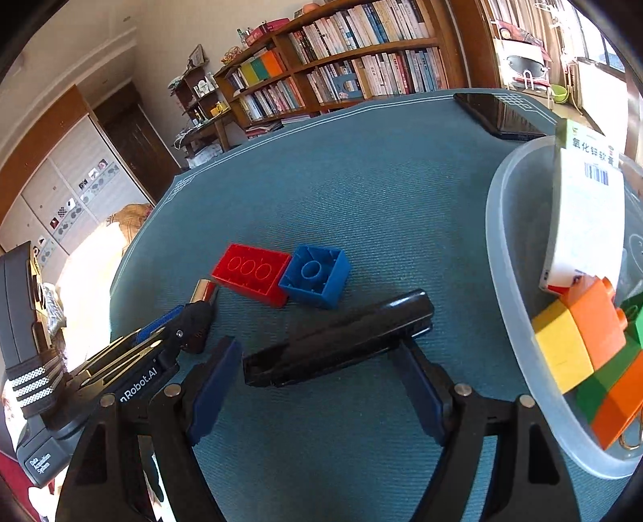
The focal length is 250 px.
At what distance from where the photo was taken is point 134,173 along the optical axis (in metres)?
2.644

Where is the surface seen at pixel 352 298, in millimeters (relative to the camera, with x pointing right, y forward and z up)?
(18, 140, -21)

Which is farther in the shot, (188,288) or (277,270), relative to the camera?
(188,288)

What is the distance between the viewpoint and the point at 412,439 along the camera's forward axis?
0.083 m

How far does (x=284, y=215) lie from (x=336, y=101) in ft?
3.832

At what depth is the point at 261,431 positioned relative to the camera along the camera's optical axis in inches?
4.27

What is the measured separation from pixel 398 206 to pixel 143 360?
0.609 ft

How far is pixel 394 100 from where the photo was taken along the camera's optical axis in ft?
1.103

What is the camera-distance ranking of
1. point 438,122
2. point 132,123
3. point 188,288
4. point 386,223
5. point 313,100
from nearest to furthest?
point 386,223
point 188,288
point 438,122
point 313,100
point 132,123

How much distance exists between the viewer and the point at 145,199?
2723 millimetres

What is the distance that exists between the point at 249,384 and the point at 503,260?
0.133 metres

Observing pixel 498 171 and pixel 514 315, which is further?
pixel 498 171

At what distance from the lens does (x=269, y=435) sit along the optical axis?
10.6 cm

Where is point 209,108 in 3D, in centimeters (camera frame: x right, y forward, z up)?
(-104.2, 185.7, 146.5)

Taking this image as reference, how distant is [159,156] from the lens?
350.6 centimetres

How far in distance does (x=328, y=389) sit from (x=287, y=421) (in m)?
0.029

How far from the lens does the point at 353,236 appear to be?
171 millimetres

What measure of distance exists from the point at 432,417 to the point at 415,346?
35 millimetres

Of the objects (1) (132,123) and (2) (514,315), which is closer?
(2) (514,315)

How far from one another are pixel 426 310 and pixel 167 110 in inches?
160.53

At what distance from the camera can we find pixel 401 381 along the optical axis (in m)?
0.094

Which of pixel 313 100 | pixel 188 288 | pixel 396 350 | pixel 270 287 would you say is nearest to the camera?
pixel 396 350

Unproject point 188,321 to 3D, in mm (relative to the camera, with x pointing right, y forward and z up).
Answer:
(-89, 146, -39)
